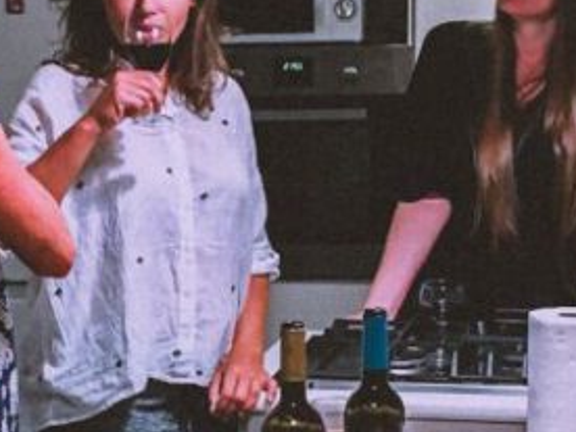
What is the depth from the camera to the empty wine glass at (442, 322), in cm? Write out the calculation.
Opposite edges: (440, 278), (440, 378)
True span across the view ≈ 17.5 cm
Span in pixels = 378 − 278 = 100 px
Focal length ≈ 1510 px
Depth = focal length × true span / span in pixels = 1510 × 17.5 / 100 = 264.2 cm
